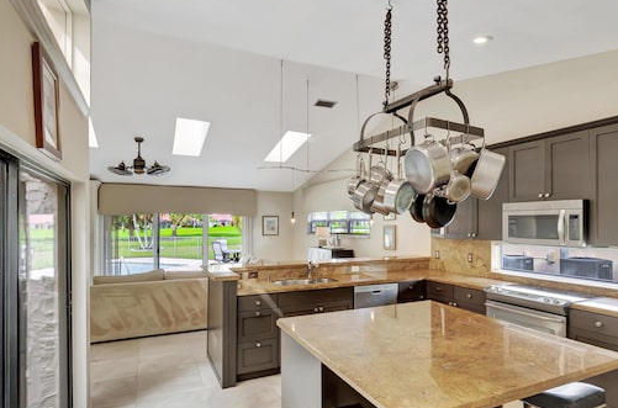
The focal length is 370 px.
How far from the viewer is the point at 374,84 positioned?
16.5 ft

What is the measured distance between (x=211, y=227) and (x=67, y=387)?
6.47m

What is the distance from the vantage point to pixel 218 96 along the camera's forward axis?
197 inches

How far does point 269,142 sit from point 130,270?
14.9ft

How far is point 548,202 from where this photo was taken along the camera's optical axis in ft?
11.0

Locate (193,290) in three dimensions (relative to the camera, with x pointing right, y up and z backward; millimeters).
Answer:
(-1540, -1154, -4897)

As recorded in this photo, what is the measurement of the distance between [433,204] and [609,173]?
6.67 ft

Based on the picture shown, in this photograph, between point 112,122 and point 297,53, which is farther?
point 112,122

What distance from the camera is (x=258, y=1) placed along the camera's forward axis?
6.91 feet

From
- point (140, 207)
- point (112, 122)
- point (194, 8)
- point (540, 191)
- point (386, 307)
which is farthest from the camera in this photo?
point (140, 207)

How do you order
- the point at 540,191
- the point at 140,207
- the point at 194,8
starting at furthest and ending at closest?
1. the point at 140,207
2. the point at 540,191
3. the point at 194,8

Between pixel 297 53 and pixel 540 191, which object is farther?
pixel 540 191

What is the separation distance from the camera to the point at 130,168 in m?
5.75

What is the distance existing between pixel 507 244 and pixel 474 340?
261cm

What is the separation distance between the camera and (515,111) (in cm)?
406

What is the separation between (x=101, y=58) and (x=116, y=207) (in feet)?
14.4

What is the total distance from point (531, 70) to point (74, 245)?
14.5 feet

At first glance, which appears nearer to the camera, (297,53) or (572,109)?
(297,53)

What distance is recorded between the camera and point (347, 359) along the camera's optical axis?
1.60m

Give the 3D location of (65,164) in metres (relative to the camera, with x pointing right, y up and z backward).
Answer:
(-1.40, 0.22, -2.17)

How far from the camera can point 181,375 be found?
3.61 meters

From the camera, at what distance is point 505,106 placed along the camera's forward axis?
416 centimetres

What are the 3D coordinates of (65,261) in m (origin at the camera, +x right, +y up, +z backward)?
(-1.67, -0.40, -2.54)
